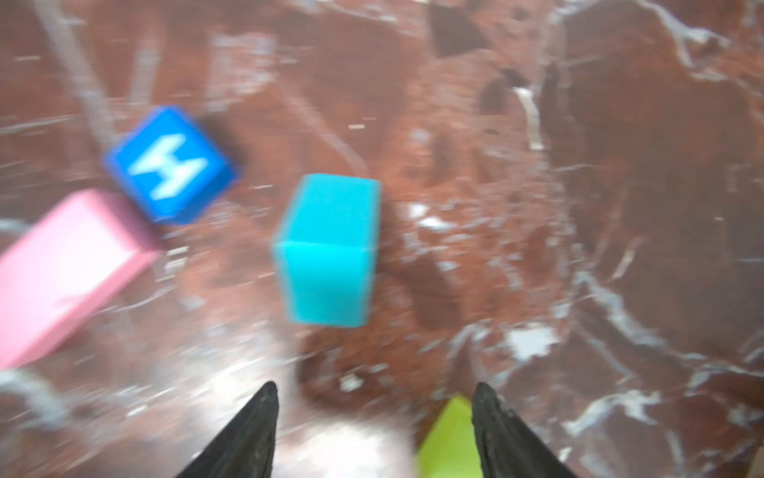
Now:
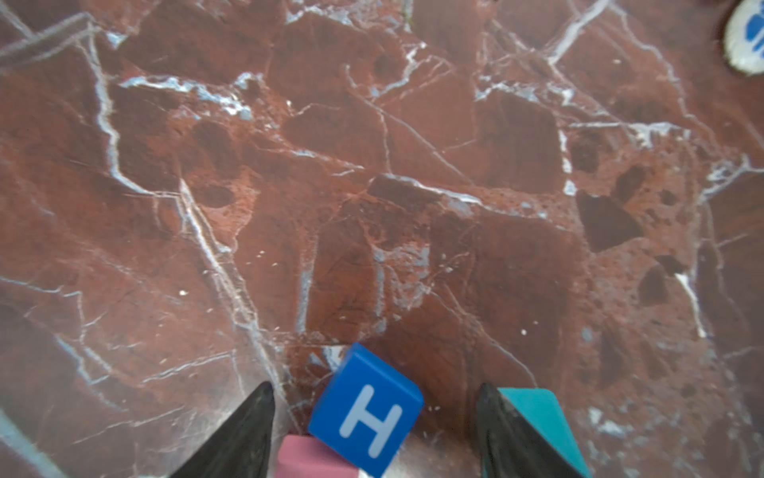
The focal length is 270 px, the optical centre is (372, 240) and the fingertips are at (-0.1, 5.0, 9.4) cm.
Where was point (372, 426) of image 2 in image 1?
[167, 171]
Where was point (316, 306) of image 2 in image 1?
[161, 82]
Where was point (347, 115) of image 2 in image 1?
out of view
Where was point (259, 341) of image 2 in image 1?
[98, 109]
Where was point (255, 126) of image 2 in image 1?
out of view
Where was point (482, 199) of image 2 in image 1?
out of view
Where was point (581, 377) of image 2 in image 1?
[409, 174]
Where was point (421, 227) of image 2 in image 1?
[266, 18]
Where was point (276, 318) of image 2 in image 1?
[117, 89]
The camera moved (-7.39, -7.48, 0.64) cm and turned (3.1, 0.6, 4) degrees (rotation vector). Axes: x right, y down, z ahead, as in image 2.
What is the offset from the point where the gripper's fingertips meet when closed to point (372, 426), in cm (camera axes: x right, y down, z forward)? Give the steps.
Match in image 1: (167, 171)
Lens distortion: small
With the camera's turn undone = (167, 171) rotated by (-3.1, -0.6, -4) degrees = (161, 200)
Disparity in y = 200 - 426 = -226 px
Pixels from centre = 200 - 240 = -40 px
Depth = (focal length * move down - pixels from centre * move ahead) / disparity = (270 * (-7.48) - (-40) * 0.64) / (-226) = (-2019.6 - (-25.6)) / (-226) = -1994 / (-226) = 8.8 cm
Right of the camera ≈ 0.0 cm
Down from the camera ≈ 5.7 cm
Offset = (right, down, depth) - fingertips = (0.0, 5.7, 8.8) - (-0.1, 5.0, 9.4) = (0.1, 0.7, -0.6) cm
Between the fingers? yes
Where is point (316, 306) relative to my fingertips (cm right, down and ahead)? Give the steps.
Match in image 1: (161, 82)
Lens distortion: small
With the camera's turn undone = (161, 82) rotated by (-3.1, -0.6, -4) degrees = (153, 114)
Disparity in y = 114 - 306 = -192 px
Pixels from centre = 114 - 240 = -126 px
Depth = (focal length * move down - pixels from centre * move ahead) / disparity = (270 * (-7.48) - (-126) * 0.64) / (-192) = (-2019.6 - (-80.64)) / (-192) = -1938.96 / (-192) = 10.1 cm
Right of the camera ≈ -2.1 cm
Down from the camera ≈ 2.3 cm
Offset = (right, down, depth) - fingertips = (-2.1, 2.3, 10.1) - (-0.1, 5.0, 9.4) = (-2.0, -2.7, 0.7) cm
Between the fingers? no
